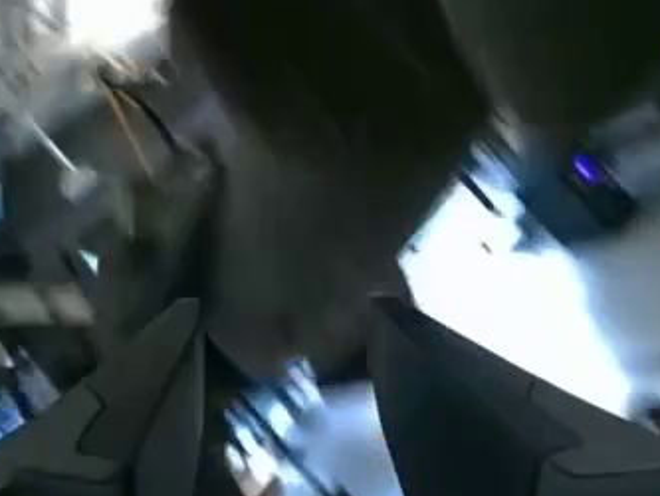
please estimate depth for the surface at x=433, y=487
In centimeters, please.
Depth: 8.4 cm.

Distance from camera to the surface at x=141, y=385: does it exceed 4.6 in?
no

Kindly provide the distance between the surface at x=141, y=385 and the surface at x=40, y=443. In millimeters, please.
About 15 mm apart.

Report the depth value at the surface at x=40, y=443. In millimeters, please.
The depth is 60 mm.

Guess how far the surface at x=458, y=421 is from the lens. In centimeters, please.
Looks like 7.6 cm.

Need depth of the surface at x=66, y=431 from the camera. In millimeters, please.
The camera is 62 mm from the surface at x=66, y=431.

